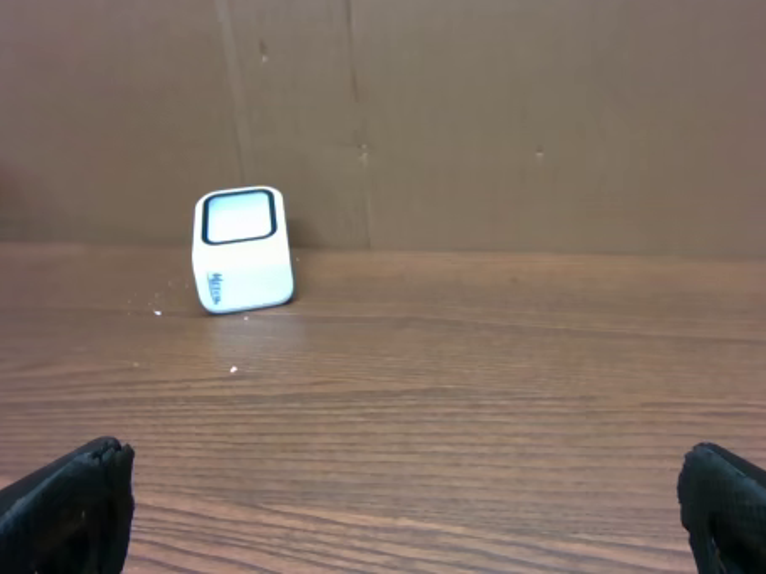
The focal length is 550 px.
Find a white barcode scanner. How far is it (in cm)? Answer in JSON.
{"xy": [243, 263], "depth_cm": 50.9}
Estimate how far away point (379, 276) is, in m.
0.58
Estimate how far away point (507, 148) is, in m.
0.58
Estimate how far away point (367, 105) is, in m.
0.59
